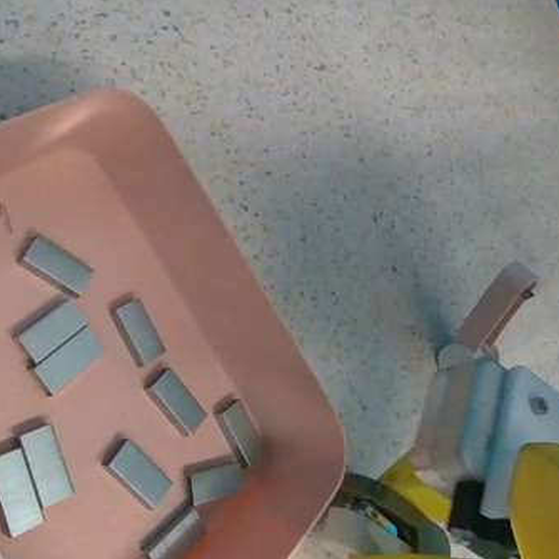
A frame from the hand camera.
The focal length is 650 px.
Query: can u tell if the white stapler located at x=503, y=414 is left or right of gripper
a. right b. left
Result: a.
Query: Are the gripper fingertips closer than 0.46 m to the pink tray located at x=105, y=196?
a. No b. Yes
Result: b.
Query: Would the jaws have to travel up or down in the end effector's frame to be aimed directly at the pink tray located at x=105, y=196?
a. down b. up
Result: a.
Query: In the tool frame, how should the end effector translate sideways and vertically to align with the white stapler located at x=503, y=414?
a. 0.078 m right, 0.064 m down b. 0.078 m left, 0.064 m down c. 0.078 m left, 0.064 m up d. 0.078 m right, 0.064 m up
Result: a.
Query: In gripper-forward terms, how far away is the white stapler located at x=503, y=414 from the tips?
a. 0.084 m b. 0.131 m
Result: a.
